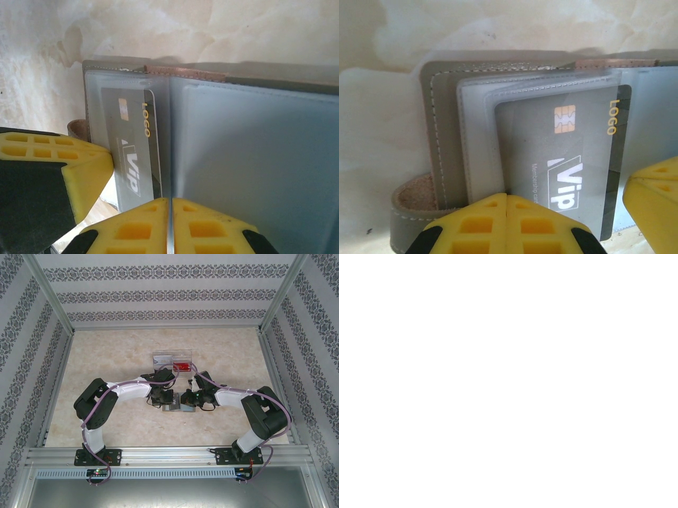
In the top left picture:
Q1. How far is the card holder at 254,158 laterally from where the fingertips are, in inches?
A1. 1.1 inches right to line up with the card holder at 254,158.

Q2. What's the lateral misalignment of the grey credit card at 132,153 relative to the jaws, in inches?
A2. Estimate: 0.8 inches left.

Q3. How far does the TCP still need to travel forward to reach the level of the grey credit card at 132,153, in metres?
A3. The grey credit card at 132,153 is 0.029 metres ahead.

